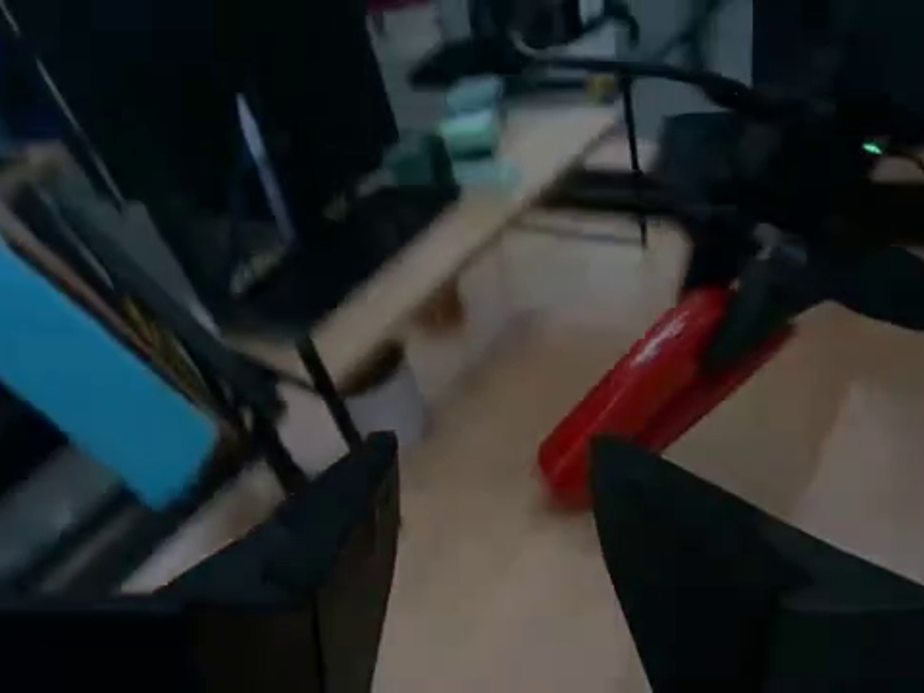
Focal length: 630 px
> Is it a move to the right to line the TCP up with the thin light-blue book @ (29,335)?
no
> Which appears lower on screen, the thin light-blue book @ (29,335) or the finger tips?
the finger tips
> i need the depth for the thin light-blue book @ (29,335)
approx. 43.2cm
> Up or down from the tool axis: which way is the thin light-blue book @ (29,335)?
down
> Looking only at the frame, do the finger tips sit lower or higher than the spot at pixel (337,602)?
higher
